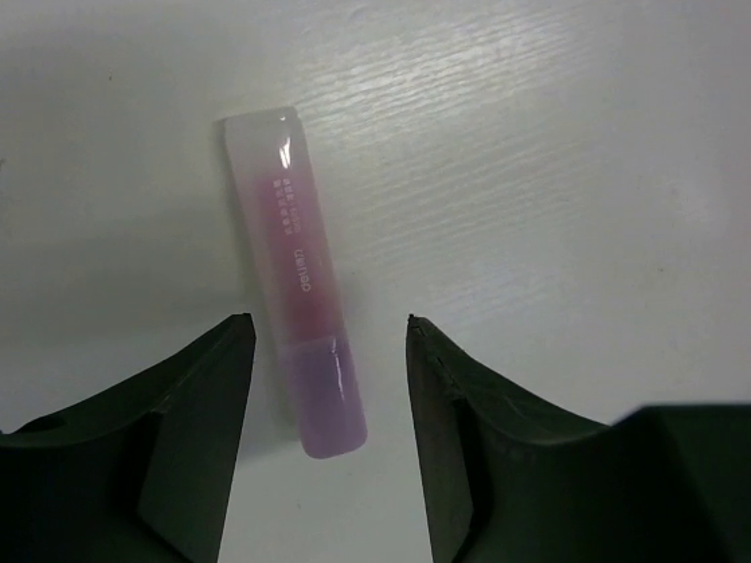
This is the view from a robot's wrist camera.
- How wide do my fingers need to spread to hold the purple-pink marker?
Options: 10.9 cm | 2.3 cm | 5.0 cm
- 2.3 cm
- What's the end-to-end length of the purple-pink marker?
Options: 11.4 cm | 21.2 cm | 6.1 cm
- 11.4 cm
